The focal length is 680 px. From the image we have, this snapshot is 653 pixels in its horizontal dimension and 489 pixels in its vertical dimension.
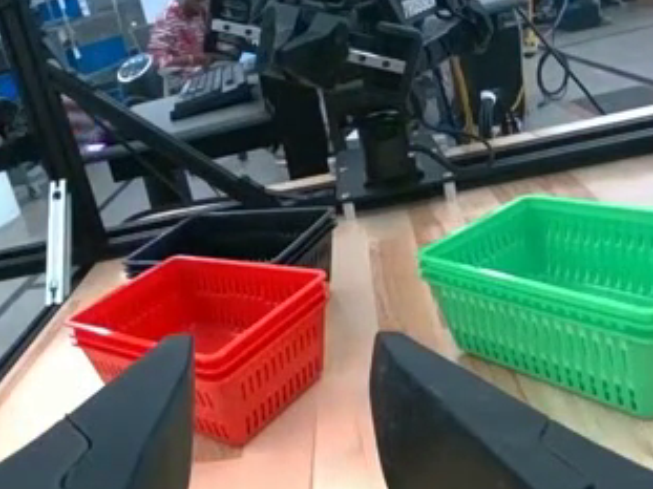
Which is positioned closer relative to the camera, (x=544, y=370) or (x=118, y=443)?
(x=118, y=443)

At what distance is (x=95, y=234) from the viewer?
76.0 centimetres

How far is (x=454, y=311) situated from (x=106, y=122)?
1.587ft

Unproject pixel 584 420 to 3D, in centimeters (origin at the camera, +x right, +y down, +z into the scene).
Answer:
(12.8, 8.9, 36.7)

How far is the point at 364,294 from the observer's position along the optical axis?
0.556 meters

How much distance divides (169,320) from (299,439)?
205mm

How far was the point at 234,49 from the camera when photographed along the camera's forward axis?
58.3cm

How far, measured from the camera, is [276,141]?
1342mm

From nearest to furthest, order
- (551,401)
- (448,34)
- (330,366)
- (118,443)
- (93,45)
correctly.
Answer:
(118,443) < (551,401) < (330,366) < (448,34) < (93,45)

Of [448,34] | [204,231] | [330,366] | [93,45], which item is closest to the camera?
[330,366]

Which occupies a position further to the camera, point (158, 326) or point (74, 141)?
point (74, 141)

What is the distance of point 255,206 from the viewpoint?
835mm

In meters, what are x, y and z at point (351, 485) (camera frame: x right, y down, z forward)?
(0.011, 0.119, 0.340)

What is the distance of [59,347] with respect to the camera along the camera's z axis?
1.901 feet

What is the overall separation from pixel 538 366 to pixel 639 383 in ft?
0.191

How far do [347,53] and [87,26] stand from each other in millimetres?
3352

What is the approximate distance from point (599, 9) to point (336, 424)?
4.543 metres

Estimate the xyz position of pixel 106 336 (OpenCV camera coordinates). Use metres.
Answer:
(-0.142, 0.060, 0.423)

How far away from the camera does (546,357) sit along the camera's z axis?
0.394 m

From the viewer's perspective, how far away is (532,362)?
40.6cm

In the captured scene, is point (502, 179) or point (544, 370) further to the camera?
point (502, 179)

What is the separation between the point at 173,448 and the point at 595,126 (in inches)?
31.65

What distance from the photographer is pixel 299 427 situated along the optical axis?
15.82 inches
